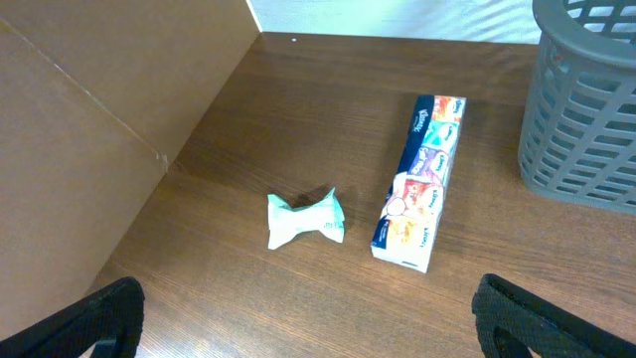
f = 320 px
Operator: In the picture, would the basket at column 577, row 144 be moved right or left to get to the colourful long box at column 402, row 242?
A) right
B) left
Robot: B
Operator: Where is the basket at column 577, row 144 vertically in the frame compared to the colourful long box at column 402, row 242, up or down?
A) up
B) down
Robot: A
